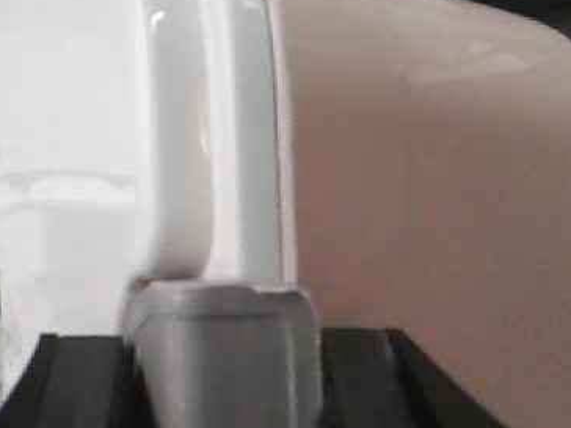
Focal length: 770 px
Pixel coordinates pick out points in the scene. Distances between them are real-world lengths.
**Question:** Quick check: how far is the spot at pixel (137,237) from the spot at pixel (276,113)? Round it. Answer in a sentence.
**Answer:** I get 1 in.

**Question:** What's the z-distance of the spot at pixel (477,149) from the camera? Round it. Tell me briefly.
**Answer:** Depth: 6 in.

**Question:** Could you check if the bin near (444,217) is closer to the camera than 10 in?
**Answer:** yes

**Question:** Estimate the camera's range to the spot at pixel (450,328). Round it. Tell me briefly.
**Answer:** Estimated at 6 in.

**Question:** Report the depth value at the spot at pixel (276,113). Round it. Tell me briefly.
**Answer:** Roughly 5 in.

**Question:** Report the depth value at the spot at pixel (392,198). Round it. Tell me briefly.
**Answer:** 6 in or so.

**Question:** So how far away from us is the spot at pixel (137,237) in this picture? Round it. Answer in a sentence.
**Answer:** I'd estimate 4 in.

